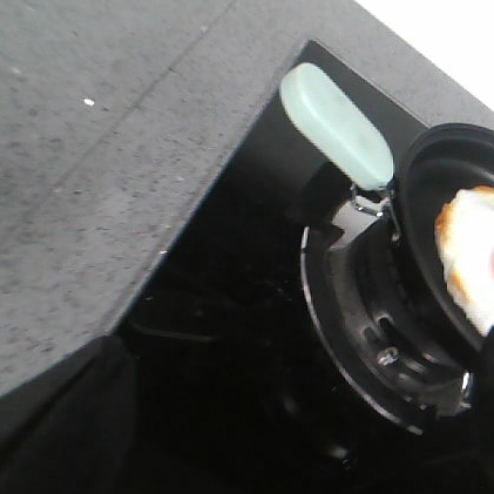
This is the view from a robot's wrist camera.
Taking the black frying pan near column 454, row 157 as reference, does the pale green handle lie to the right or left of it in the picture?
Answer:
left
Seen from the camera, does the black frying pan near column 454, row 157 appear farther or closer than the pale green handle?
Answer:
farther
